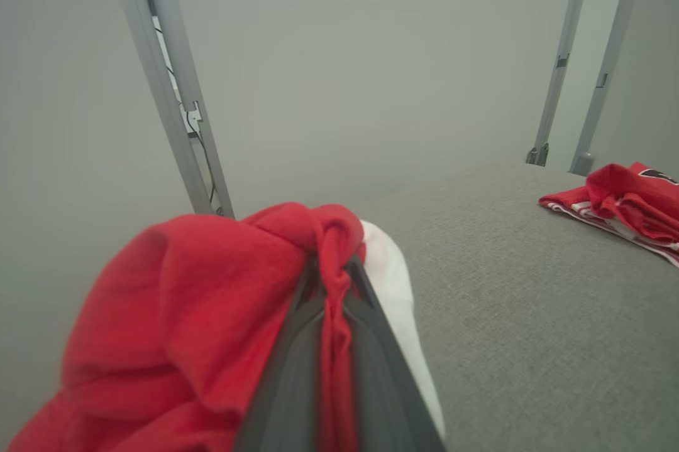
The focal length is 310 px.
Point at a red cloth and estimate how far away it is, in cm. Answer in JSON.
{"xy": [631, 201], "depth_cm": 30.3}
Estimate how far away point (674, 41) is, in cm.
70.8
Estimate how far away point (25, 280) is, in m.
0.496
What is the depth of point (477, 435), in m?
0.169
